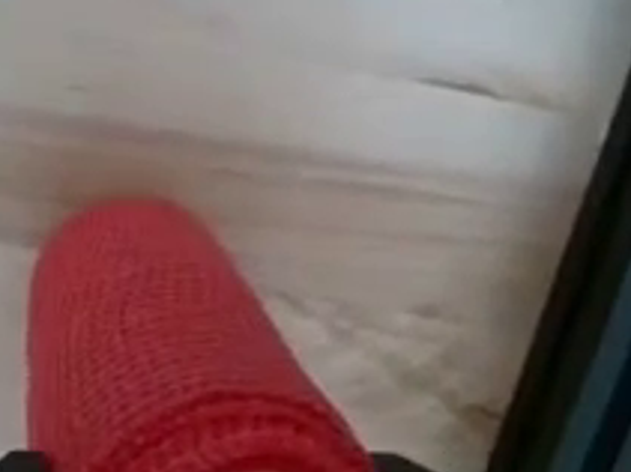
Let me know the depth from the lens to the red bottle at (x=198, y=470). Depth: 8.6 centimetres.
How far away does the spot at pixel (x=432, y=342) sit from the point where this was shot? It's 19.7 centimetres away.
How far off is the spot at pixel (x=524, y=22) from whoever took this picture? The spot at pixel (x=524, y=22) sits about 18.4 centimetres away.
